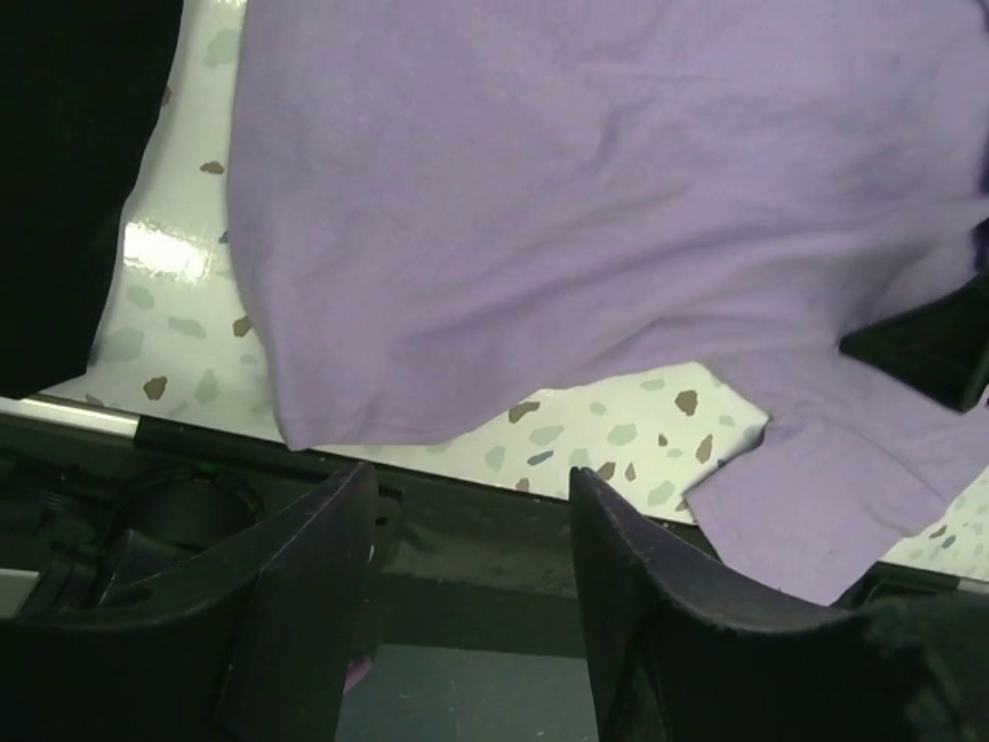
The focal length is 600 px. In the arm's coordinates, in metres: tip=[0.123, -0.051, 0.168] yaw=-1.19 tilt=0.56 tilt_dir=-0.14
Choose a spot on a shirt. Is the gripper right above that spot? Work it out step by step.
Shirt: at (589, 201)
Where the gripper would land: (383, 312)
Offset right in the picture ≈ 0.107 m
Offset up in the picture ≈ 0.050 m
Picture right, in the arm's axes = (cos(yaw), sin(yaw)) = (cos(-1.19), sin(-1.19)) = (0.372, -0.928)
Picture up, in the arm's axes = (-sin(yaw), cos(yaw)) = (0.928, 0.372)
Move = offset right * picture right + offset up * picture up = 0.107 * (0.372, -0.928) + 0.050 * (0.928, 0.372) = (0.086, -0.081) m
New position = tip + move = (0.123, -0.051) + (0.086, -0.081) = (0.209, -0.132) m
Length of the move = sqrt(0.086^2 + (-0.081)^2) = 0.118 m
Lined up (within 0.02 m)? 0.118 >= 0.02, so no
